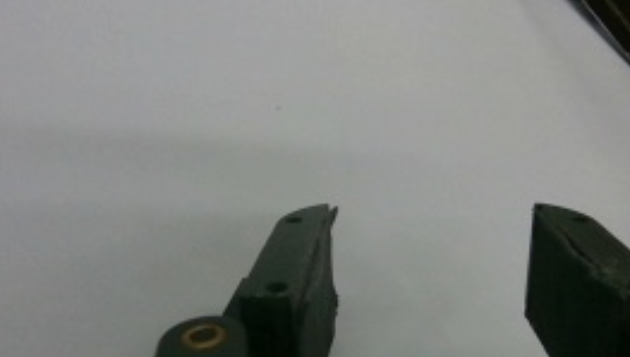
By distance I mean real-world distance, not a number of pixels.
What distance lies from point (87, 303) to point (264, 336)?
51 mm

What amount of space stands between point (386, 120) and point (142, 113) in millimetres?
73

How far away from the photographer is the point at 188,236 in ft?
0.40

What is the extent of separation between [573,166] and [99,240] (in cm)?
16.4

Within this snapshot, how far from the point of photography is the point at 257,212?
0.13 metres

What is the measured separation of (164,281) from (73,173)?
33 mm

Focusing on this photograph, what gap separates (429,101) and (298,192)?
70mm

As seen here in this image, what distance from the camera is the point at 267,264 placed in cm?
8.1

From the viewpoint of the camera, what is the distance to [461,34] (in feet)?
0.72

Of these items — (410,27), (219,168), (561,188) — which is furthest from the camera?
(410,27)

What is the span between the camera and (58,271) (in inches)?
4.32

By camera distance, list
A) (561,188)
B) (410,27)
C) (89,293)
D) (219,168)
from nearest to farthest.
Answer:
(89,293) → (219,168) → (561,188) → (410,27)

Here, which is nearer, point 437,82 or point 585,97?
point 437,82

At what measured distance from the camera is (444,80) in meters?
0.20

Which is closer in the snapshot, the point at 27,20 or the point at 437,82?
the point at 27,20

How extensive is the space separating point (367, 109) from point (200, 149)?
58mm

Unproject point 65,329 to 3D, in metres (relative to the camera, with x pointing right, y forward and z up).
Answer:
(-0.046, 0.103, -0.029)

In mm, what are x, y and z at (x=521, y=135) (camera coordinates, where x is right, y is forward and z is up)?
(79, 191, 17)

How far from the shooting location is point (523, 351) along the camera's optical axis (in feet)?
0.43

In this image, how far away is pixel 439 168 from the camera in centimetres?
16.5

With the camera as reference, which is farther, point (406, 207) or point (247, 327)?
point (406, 207)

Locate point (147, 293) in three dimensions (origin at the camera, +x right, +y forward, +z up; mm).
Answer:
(-34, 112, -24)

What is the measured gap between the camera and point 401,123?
6.79 inches
